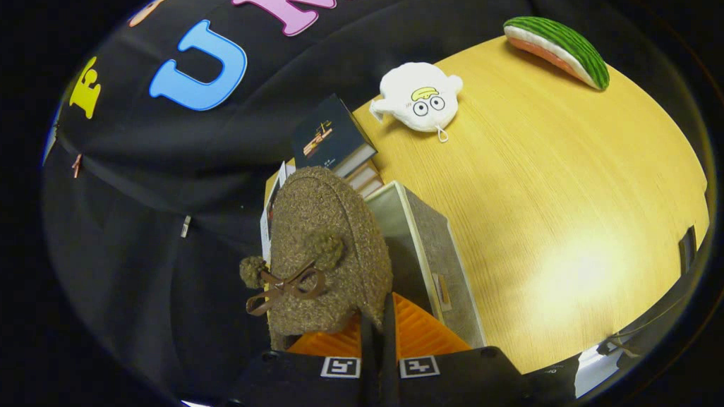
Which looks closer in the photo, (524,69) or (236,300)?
(524,69)

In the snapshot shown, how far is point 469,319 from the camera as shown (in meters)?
0.227

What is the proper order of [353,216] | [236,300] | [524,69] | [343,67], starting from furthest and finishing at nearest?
1. [236,300]
2. [343,67]
3. [524,69]
4. [353,216]

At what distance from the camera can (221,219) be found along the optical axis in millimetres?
946

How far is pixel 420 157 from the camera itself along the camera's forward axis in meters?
0.440

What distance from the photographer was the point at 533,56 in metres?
0.329

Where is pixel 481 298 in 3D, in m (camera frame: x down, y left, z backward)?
(0.162, -0.173, -0.282)

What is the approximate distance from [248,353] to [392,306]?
991 mm

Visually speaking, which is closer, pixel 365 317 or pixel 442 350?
pixel 442 350

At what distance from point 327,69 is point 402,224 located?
62.8cm

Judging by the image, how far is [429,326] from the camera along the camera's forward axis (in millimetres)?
96

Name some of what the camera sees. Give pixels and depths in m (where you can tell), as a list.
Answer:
- melon-slice toy (558, 50)
- table (558, 187): 0.252 m
- white plush (420, 97): 0.369 m
- box (438, 258)
- fuzzy brown shoe (326, 251): 0.125 m

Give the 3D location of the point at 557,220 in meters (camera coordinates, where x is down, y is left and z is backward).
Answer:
(0.028, -0.274, -0.242)

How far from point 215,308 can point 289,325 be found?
0.931m

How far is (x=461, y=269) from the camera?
30.5 centimetres

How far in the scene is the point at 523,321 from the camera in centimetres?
22.5

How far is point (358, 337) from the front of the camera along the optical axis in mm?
92

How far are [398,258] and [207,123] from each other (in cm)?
80.2
